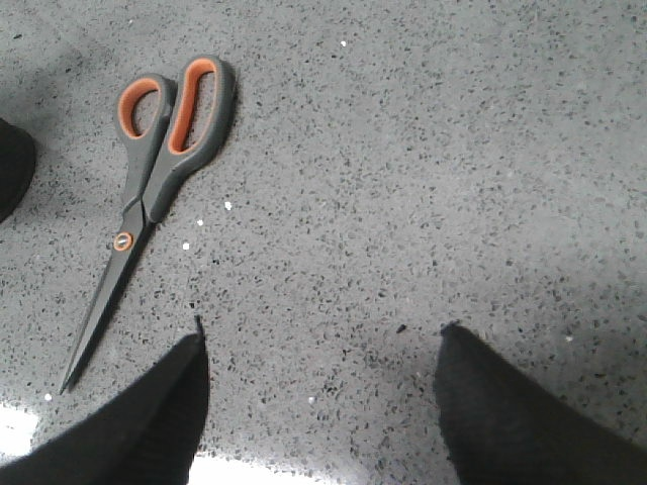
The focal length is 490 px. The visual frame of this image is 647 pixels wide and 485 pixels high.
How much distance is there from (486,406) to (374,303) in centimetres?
13.6

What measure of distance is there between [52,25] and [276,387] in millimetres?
329

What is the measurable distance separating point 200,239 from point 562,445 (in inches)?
8.72

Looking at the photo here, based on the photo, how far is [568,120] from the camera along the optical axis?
0.226m

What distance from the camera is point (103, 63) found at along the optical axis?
0.342 meters

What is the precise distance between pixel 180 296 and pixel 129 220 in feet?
0.179

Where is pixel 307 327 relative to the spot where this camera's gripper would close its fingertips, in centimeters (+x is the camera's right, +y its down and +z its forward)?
(-1.0, 1.2, 11.1)

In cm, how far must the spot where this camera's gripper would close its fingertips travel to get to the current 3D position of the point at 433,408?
10.1

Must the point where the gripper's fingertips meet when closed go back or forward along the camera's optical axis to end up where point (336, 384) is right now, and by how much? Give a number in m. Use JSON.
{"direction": "forward", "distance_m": 0.098}

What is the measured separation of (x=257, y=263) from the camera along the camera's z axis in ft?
0.817

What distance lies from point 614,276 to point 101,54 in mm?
339

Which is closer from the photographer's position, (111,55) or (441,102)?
(441,102)

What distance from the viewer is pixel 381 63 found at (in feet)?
0.886

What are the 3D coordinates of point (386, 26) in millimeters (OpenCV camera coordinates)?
(33, -115, 278)

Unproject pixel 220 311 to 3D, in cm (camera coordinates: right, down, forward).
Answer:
(-5.3, 3.9, 24.5)

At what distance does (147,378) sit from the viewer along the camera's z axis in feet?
0.300

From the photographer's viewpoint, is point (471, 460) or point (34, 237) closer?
point (471, 460)

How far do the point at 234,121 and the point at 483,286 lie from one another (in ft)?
0.548

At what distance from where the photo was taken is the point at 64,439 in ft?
0.241

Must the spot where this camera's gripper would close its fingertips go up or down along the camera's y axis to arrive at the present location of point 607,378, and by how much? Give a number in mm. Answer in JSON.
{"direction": "down", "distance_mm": 23}

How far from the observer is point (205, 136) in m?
0.272

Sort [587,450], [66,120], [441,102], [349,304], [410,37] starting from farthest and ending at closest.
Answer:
[66,120] > [410,37] > [441,102] > [349,304] > [587,450]

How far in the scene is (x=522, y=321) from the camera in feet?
0.661

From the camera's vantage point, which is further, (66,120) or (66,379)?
(66,120)

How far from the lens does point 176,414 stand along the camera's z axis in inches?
3.51

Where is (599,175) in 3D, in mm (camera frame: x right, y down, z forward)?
(116, -24, 213)

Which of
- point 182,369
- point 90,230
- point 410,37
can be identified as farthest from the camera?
point 90,230
